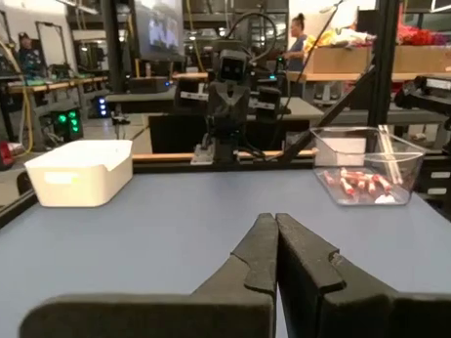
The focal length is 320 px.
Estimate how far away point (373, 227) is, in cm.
49.1
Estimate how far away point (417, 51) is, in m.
2.42
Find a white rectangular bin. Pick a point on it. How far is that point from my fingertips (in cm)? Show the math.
Where the fingertips would meet: pixel (274, 234), depth ≈ 11.0 cm
White rectangular bin: pixel (81, 172), depth ≈ 54.5 cm
Ahead = object depth − fingertip depth = 54.5 − 11.0 = 43.5 cm
Right of the fingertips ≈ -29.4 cm
Down from the fingertips ≈ -3.1 cm
Straight-line distance = √(ahead² + right² + down²) = √(43.5² + (-29.4)² + (-3.1)²) = 52.6 cm
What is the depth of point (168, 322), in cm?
3.5
